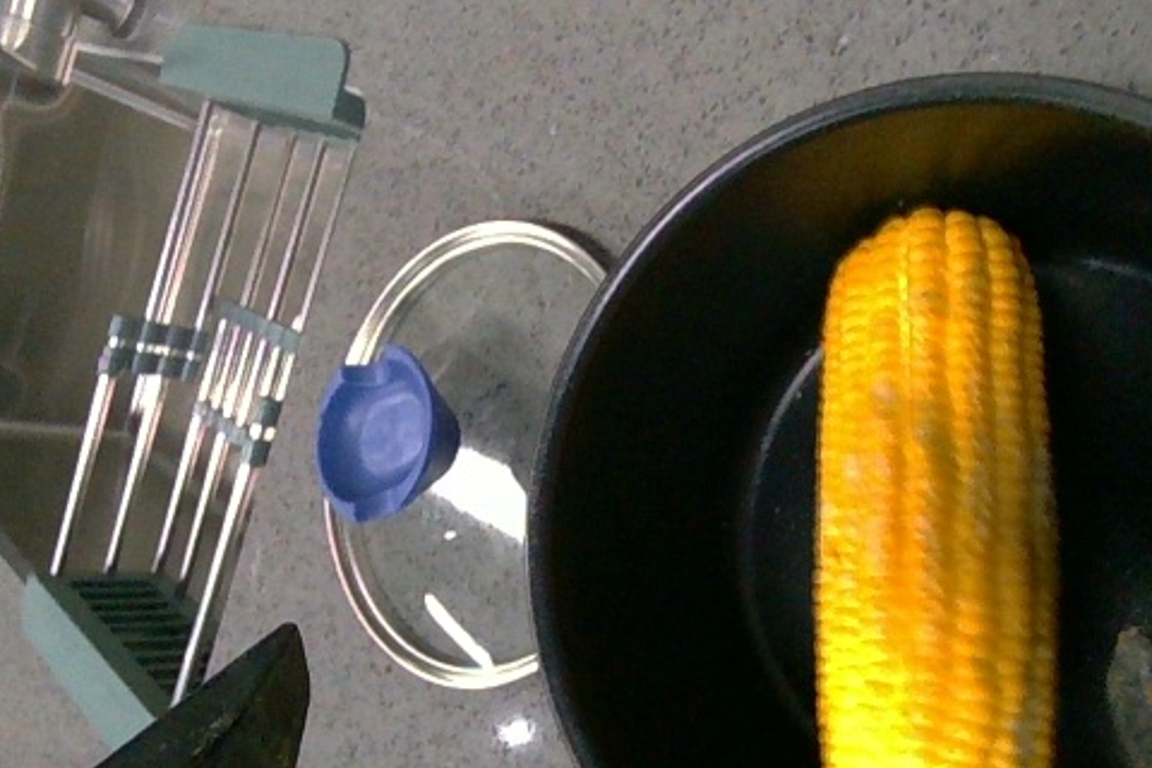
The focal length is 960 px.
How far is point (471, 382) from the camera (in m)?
0.366
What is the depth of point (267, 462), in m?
0.455
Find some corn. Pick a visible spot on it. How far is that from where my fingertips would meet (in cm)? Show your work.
Where the fingertips would meet: pixel (683, 648), depth ≈ 10.0 cm
Corn: pixel (934, 524), depth ≈ 19.9 cm
Ahead = object depth - fingertip depth = 19.9 - 10.0 = 9.9 cm
Right of the fingertips ≈ 6.0 cm
Down from the fingertips ≈ -0.4 cm
Total distance = √(ahead² + right² + down²) = √(9.9² + 6.0² + (-0.4)²) = 11.6 cm
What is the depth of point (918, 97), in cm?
17.1
